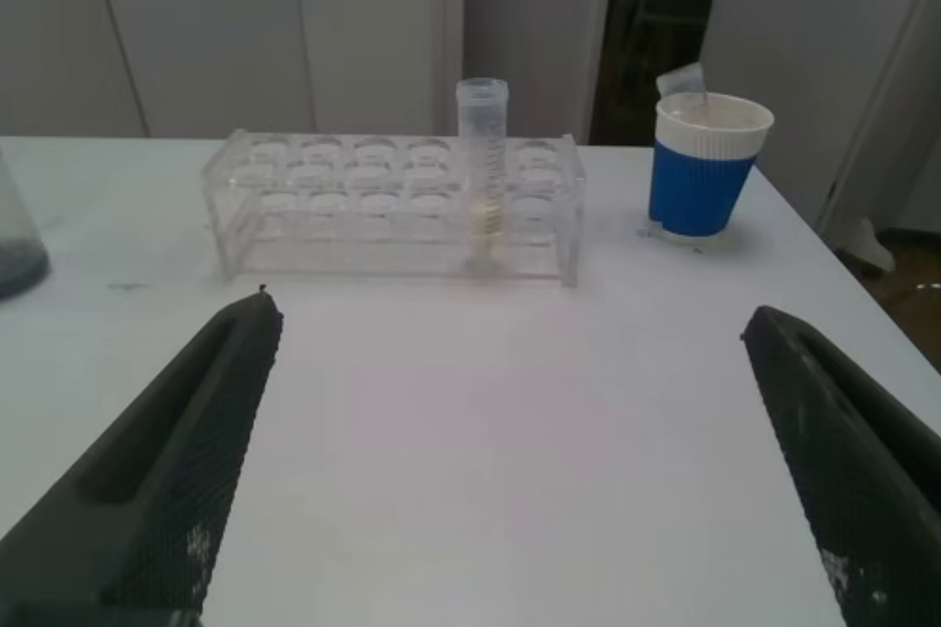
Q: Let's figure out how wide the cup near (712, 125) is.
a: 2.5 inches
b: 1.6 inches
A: a
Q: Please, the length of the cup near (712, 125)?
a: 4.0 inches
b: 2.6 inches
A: a
